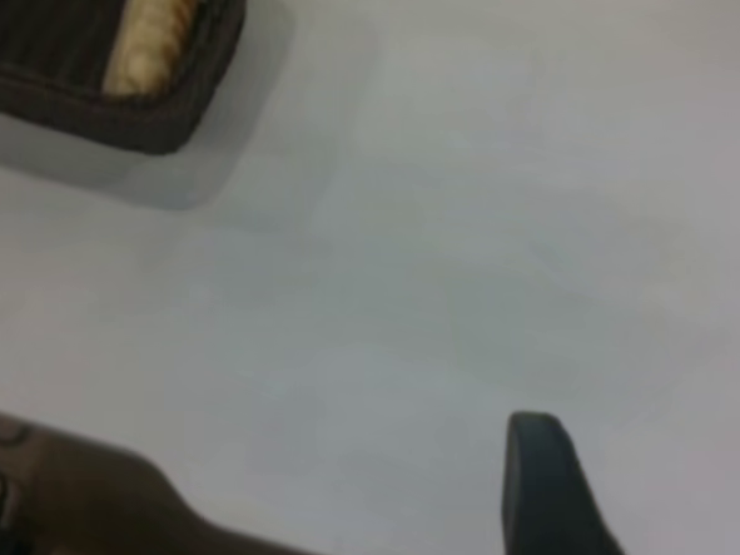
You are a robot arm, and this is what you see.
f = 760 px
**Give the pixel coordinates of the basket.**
x=114, y=107

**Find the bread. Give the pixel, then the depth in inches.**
x=152, y=28, 18.3 in

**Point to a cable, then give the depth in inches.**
Can't see any cable

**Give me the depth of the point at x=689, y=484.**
16.8 in

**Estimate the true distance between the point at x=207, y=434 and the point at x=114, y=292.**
4.3 in

